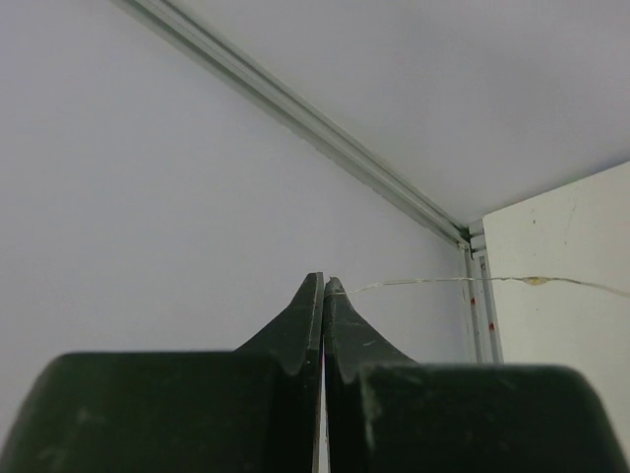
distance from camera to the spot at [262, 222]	16.3 inches
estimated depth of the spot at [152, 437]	1.2 inches
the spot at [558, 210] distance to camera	22.1 inches
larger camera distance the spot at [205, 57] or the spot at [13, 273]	The spot at [205, 57]
